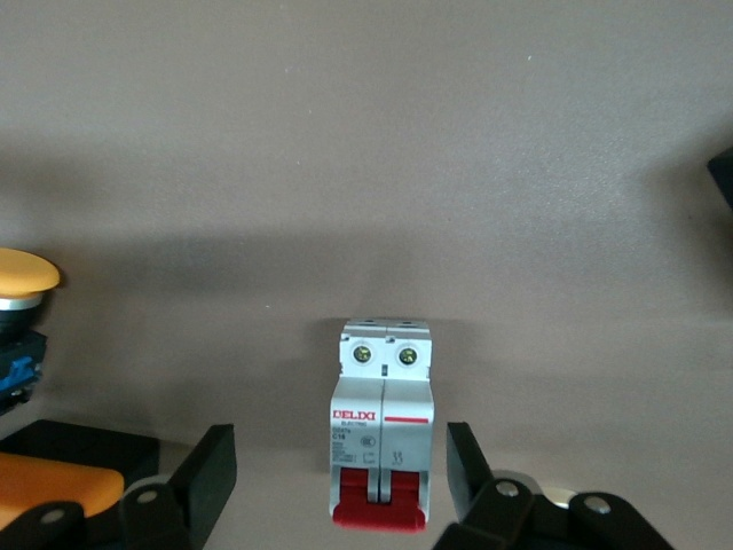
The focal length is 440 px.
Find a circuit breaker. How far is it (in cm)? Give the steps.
Position in the image: (383, 421)
Endpoints: (330, 423), (432, 427)
Size in the image = √((432 − 330)² + (427 − 423)²) = 102 px
True size ≈ 3.6 cm
Depth = focal length × true size ÷ size in the image = 440 × 3.6 ÷ 102 = 15.5 cm
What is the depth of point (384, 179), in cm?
20.1
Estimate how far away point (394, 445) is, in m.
0.154
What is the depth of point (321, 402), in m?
0.217
